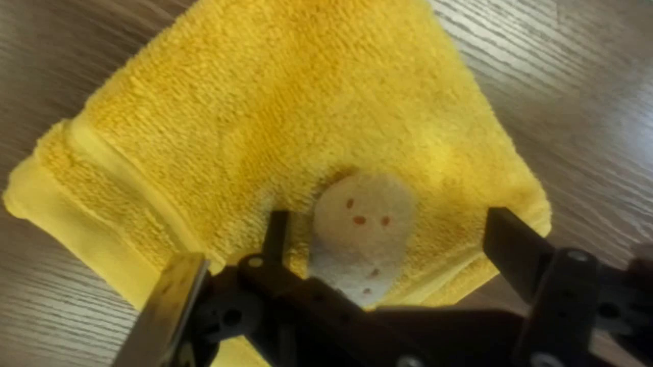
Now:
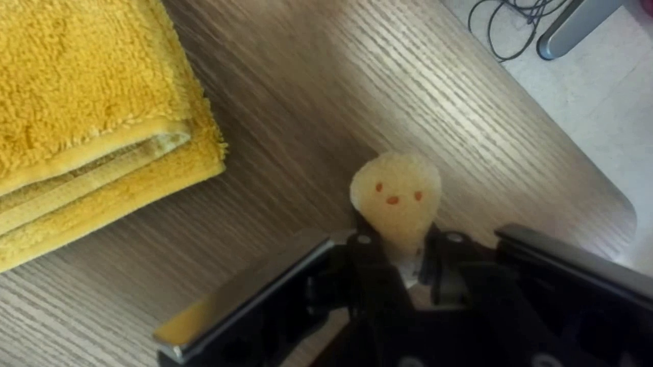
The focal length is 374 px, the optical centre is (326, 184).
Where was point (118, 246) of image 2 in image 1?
hidden
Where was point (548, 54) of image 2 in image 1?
out of view
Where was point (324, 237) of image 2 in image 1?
on the gripper
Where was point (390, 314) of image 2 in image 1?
on the gripper
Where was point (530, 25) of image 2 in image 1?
out of view
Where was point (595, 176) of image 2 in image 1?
out of view
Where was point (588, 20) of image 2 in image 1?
out of view
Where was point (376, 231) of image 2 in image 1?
on the gripper
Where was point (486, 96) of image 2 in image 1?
out of view
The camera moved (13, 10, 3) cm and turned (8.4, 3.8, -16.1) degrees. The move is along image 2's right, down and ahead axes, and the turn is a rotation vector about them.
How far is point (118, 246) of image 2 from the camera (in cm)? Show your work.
Same point in image 1: hidden, so can't triangulate
Estimated depth ≈ 17.0 cm
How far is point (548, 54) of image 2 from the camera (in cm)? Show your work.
Same point in image 1: out of view, so can't triangulate
Estimated depth ≈ 95.8 cm
